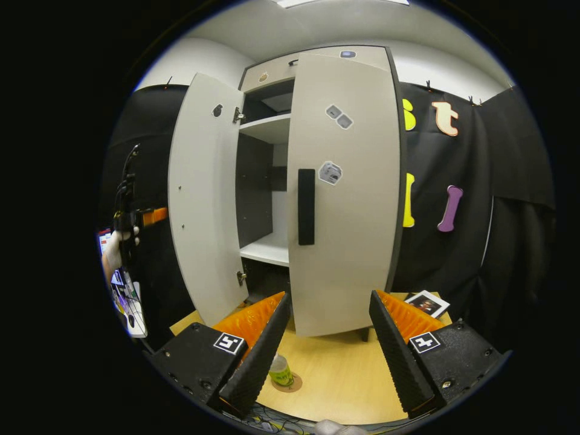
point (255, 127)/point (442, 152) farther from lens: point (442, 152)
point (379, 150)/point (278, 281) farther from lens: point (278, 281)
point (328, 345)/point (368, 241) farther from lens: point (328, 345)
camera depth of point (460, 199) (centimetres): 66.9
